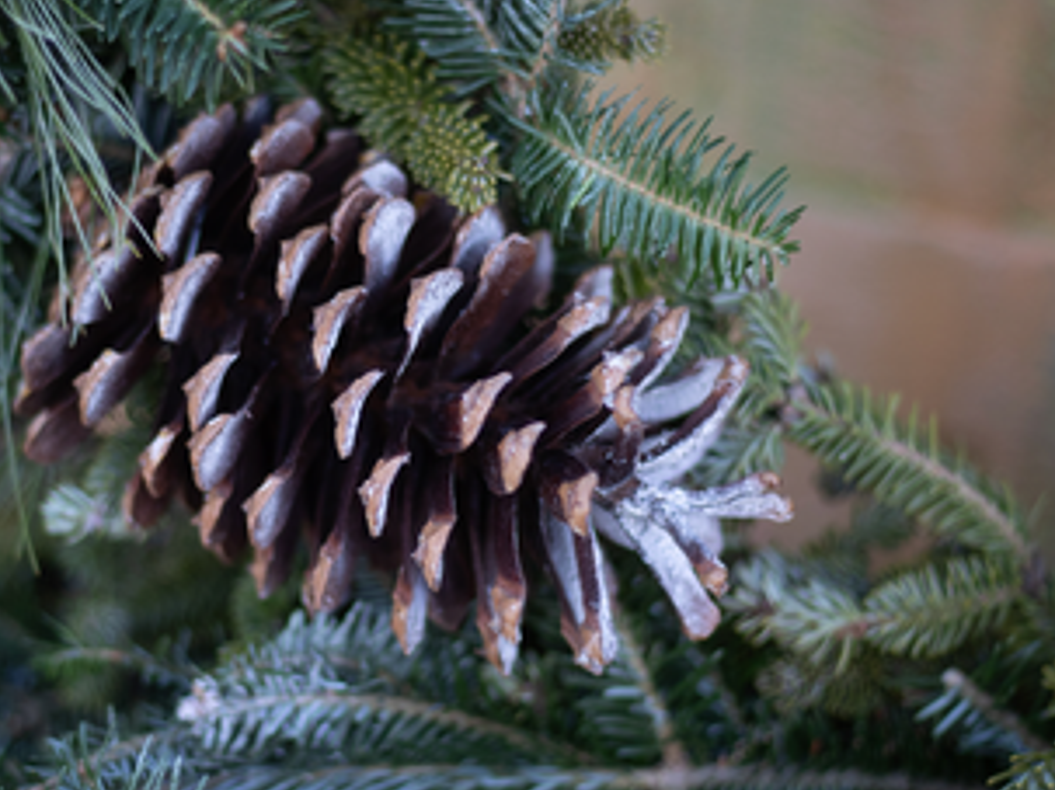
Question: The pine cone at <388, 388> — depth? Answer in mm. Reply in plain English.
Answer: Looking through the camera, the pine cone at <388, 388> is about 195 millimetres away.

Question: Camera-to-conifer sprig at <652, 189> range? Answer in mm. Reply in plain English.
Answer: The camera is separated from the conifer sprig at <652, 189> by 186 millimetres.

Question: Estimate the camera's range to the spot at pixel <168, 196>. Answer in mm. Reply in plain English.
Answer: Along the camera's viewing axis, the spot at pixel <168, 196> is 191 millimetres out.

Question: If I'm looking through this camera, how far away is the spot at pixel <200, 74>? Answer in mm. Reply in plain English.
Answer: Relative to the camera, the spot at pixel <200, 74> sits at a depth of 192 millimetres.

